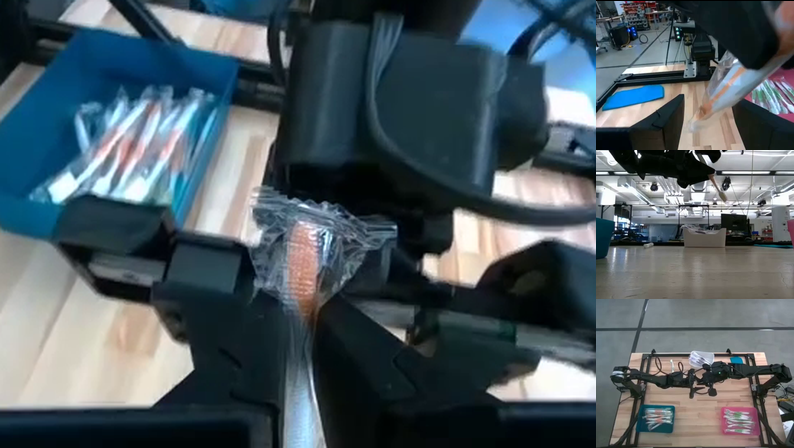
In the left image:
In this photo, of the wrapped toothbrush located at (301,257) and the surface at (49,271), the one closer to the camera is the wrapped toothbrush located at (301,257).
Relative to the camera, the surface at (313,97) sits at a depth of eleven centimetres.
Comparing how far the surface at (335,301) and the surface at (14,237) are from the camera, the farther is the surface at (14,237).
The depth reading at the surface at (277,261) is ten centimetres.
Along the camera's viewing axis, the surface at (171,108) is fifty-one centimetres out.
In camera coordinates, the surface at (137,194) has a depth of forty centimetres.
